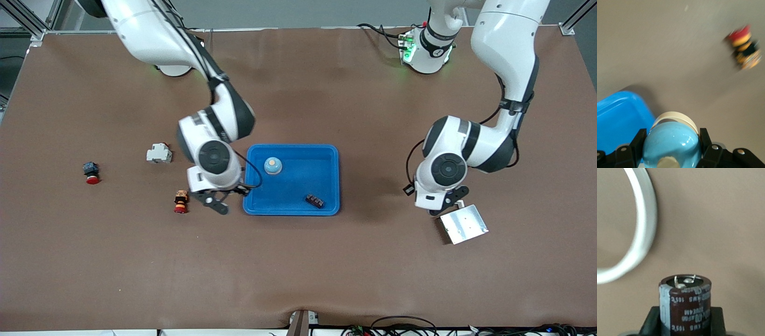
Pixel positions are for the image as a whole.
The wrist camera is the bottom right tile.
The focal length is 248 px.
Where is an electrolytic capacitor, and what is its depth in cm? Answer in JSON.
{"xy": [685, 310], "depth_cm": 13.0}
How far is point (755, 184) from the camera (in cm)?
21.8
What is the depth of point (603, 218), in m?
0.27
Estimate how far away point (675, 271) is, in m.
0.26
